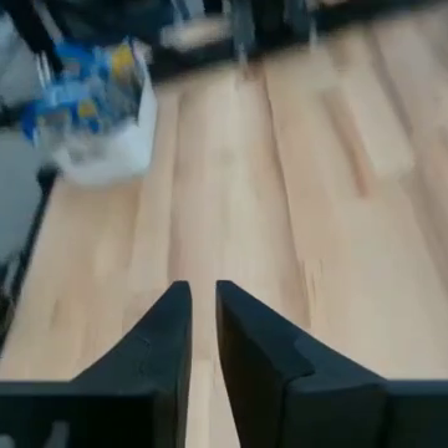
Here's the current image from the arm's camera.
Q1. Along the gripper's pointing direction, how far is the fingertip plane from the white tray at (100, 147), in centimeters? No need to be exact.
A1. 43 cm

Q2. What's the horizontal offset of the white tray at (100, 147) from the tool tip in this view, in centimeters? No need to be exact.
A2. left by 10 cm

